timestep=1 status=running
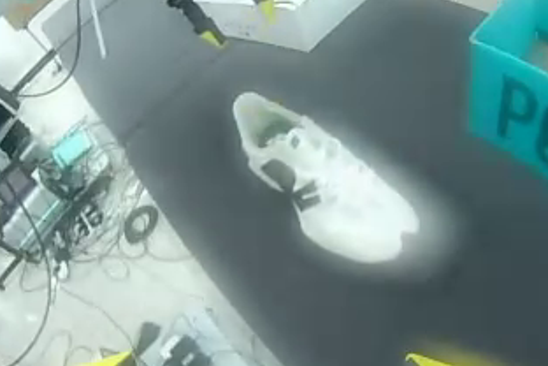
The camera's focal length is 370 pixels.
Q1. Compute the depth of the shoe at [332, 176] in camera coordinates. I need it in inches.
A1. 16.4 in

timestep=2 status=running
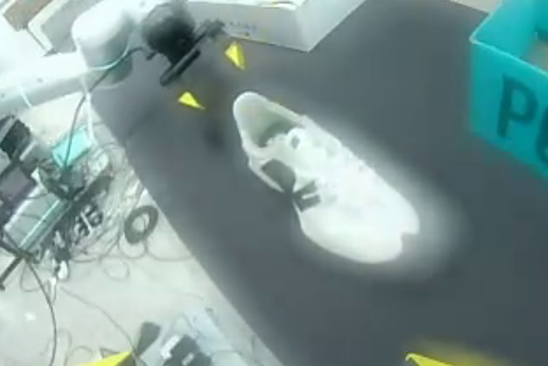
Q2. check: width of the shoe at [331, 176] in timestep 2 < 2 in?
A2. nope

